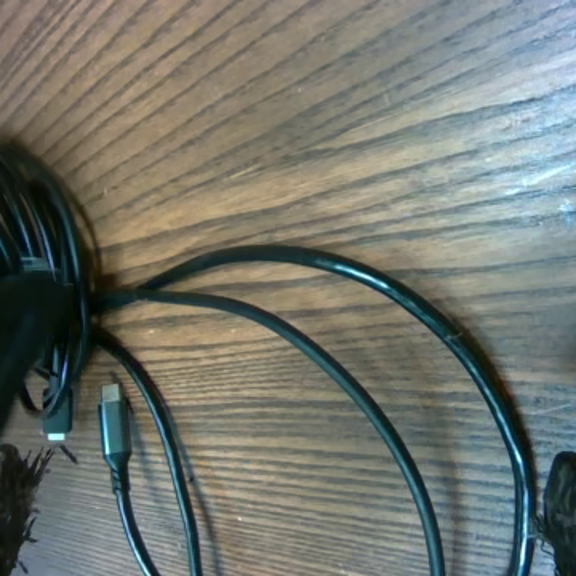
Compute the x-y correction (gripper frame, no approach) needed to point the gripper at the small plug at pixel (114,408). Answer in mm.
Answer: Left by 75mm, down by 62mm.
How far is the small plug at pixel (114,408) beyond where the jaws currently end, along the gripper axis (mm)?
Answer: 99mm.
